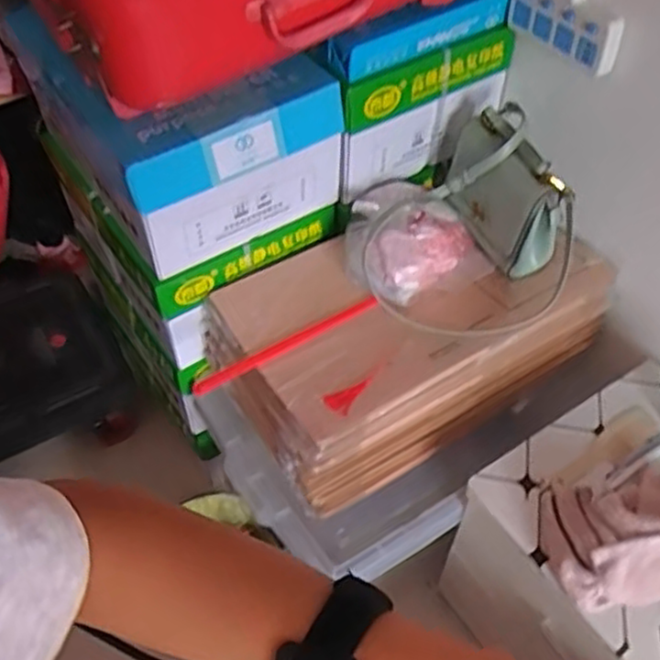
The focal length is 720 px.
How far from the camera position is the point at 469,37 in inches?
40.88

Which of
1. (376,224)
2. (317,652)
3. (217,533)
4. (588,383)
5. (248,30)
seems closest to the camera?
(317,652)

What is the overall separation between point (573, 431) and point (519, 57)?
1.805 feet

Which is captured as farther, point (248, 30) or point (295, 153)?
point (295, 153)

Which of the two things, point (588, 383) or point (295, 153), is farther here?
point (588, 383)

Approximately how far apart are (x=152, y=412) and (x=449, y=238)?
78.6 centimetres

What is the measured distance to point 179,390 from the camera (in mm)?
1248

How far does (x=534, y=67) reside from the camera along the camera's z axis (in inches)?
41.39

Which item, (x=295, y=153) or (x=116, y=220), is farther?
(x=116, y=220)

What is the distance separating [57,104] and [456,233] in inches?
24.13

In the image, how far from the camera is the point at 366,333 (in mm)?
1047

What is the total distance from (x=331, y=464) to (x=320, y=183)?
0.41 m

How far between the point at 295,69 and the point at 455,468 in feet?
2.16

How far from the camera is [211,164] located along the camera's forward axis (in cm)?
92.0

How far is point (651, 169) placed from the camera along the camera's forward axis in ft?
3.48

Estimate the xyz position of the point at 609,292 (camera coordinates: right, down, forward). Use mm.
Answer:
(439, -58, 1143)

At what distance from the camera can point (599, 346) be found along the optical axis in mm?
1181

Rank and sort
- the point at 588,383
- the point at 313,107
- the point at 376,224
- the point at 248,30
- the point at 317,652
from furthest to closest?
1. the point at 588,383
2. the point at 376,224
3. the point at 313,107
4. the point at 248,30
5. the point at 317,652

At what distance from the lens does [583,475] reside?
99.9cm

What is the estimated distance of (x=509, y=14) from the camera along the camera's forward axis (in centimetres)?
104.2

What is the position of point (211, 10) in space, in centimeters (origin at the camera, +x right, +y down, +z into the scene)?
(-12.9, -34.5, 80.1)

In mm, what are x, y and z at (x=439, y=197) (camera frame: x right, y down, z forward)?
(169, -203, 1126)

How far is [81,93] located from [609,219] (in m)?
0.78
